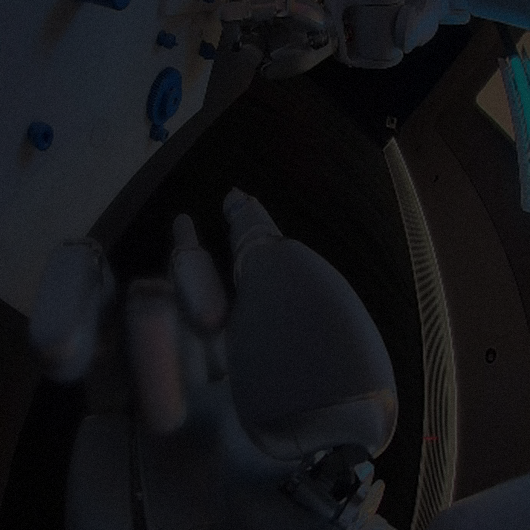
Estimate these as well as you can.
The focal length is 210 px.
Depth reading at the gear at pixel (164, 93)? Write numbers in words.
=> Eighteen centimetres.
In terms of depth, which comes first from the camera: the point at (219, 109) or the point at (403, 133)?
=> The point at (219, 109).
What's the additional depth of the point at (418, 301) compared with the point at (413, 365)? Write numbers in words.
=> Twenty-seven centimetres.
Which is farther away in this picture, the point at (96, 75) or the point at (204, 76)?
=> The point at (204, 76).
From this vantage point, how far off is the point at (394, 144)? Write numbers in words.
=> Two hundred twenty-nine centimetres.
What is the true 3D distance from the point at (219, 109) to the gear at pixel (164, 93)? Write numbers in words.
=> Thirty-three centimetres.
